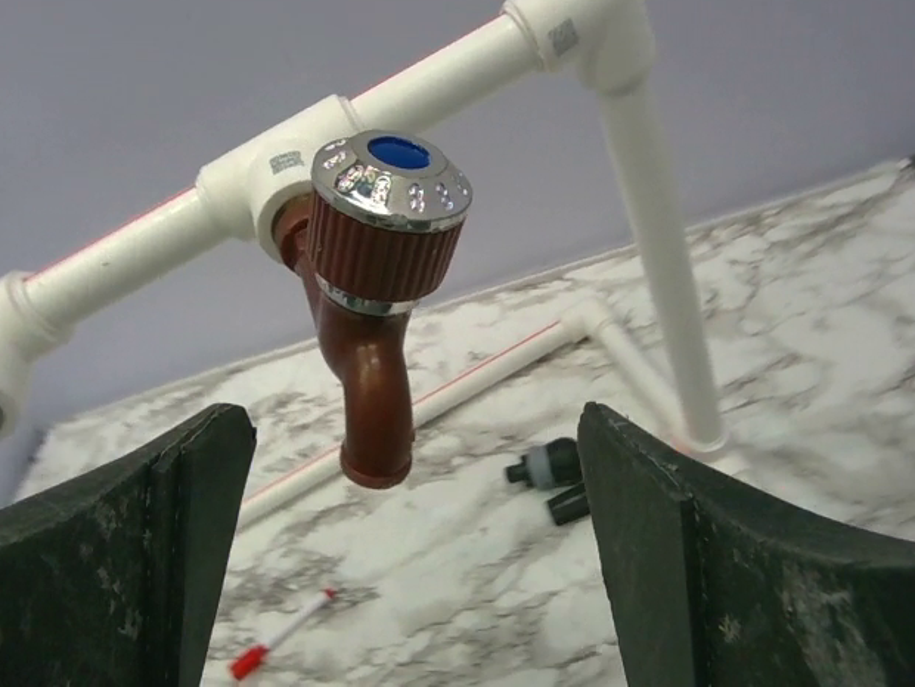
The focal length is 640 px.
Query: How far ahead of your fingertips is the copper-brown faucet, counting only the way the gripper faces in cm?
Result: I'd say 2.5 centimetres.
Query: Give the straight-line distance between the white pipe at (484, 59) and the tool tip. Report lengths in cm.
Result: 15.3 centimetres away.
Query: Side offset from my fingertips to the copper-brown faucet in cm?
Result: 0.9 centimetres left, approximately.
